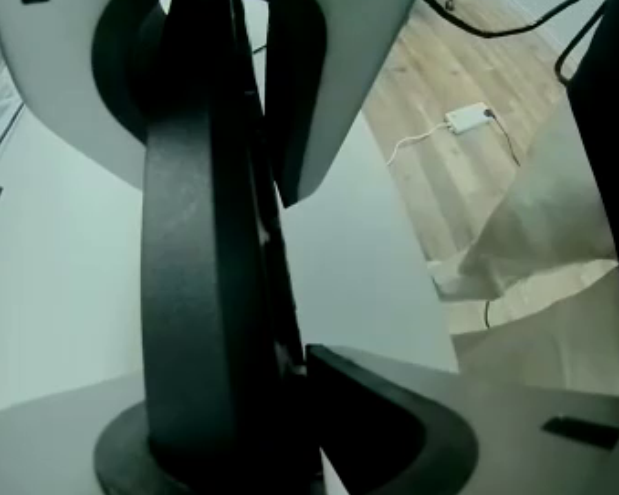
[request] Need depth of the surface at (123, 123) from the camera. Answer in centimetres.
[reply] 5.7 centimetres or so.
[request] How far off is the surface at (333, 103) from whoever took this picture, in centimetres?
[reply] That's 7.5 centimetres.
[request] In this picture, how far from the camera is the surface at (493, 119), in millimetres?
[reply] About 1132 millimetres from the camera.
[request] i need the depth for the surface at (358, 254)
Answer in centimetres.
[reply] The depth is 16.6 centimetres.
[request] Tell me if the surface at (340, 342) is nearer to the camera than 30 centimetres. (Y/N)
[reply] Y.
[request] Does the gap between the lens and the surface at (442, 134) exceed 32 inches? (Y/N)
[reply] Y.
